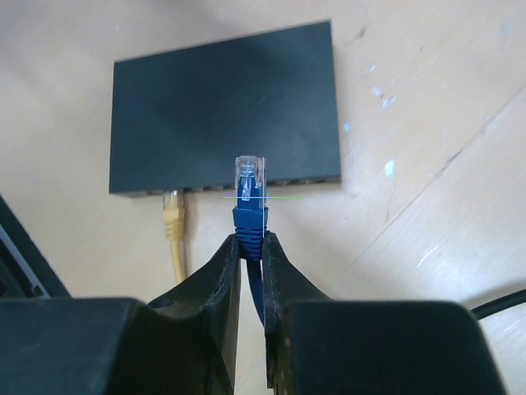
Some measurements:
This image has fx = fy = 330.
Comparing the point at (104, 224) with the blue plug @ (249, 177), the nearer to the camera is the blue plug @ (249, 177).
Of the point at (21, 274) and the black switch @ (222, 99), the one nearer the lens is the black switch @ (222, 99).
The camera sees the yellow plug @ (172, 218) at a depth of 22 centimeters.
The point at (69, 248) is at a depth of 26 centimeters.
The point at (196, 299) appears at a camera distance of 8 centimeters.
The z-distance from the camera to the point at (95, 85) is 27 centimeters.
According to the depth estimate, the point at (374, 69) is 21 centimeters from the camera.
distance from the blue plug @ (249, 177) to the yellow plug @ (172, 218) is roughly 11 centimeters
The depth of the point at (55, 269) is 26 centimeters.
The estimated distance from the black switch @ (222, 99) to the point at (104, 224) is 13 centimeters.
